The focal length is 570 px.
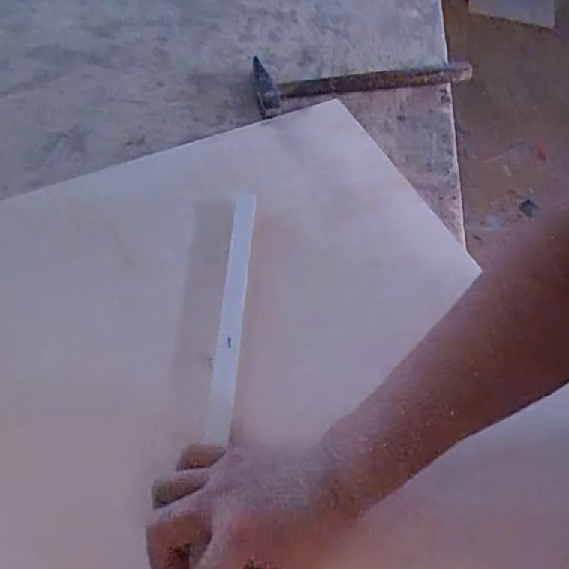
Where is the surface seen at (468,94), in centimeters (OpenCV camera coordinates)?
(21.7, -22.4, 67.2)

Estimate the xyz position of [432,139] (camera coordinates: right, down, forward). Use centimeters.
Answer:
(15.7, -15.4, 60.3)

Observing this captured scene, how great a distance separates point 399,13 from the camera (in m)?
0.677

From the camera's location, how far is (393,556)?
39.6 cm

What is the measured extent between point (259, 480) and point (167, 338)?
0.531ft

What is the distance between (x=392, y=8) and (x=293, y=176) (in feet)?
0.910

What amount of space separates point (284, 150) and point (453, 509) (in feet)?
1.177

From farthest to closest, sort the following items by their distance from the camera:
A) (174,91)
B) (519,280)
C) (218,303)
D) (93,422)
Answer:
1. (174,91)
2. (218,303)
3. (93,422)
4. (519,280)

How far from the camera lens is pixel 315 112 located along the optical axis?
0.593 metres

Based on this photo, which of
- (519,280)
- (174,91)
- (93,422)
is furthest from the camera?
(174,91)

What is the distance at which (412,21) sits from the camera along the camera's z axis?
0.677m

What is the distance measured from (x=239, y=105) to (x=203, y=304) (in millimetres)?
223

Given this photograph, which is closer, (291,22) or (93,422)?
(93,422)

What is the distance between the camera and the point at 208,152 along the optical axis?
0.565m

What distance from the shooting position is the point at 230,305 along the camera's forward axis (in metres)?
0.500

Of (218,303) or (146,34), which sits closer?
(218,303)

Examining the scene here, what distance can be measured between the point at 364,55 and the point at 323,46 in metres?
0.047

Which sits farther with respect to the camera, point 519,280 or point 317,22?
point 317,22

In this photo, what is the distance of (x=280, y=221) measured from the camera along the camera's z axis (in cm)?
53.9

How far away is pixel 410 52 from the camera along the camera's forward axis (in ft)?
2.105

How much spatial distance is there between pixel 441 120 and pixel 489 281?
30.7 centimetres

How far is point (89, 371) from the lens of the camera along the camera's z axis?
0.461m

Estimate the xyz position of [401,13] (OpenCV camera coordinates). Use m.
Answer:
(0.139, -0.323, 0.679)
